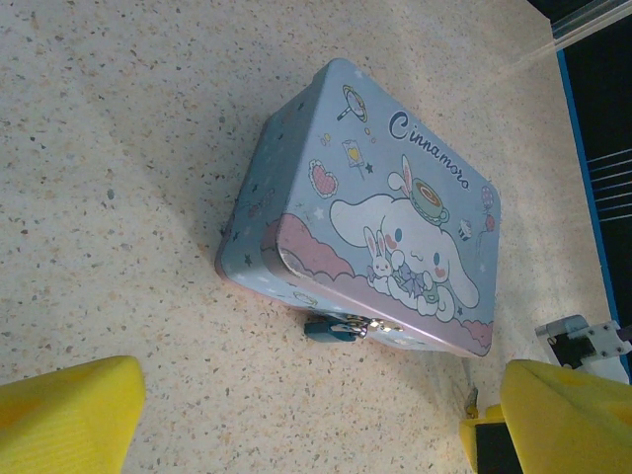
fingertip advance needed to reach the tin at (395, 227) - 12.7 centimeters.
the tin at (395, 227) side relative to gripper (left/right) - Right.
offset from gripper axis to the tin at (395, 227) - Right 4.1 centimeters, down 2.0 centimeters.
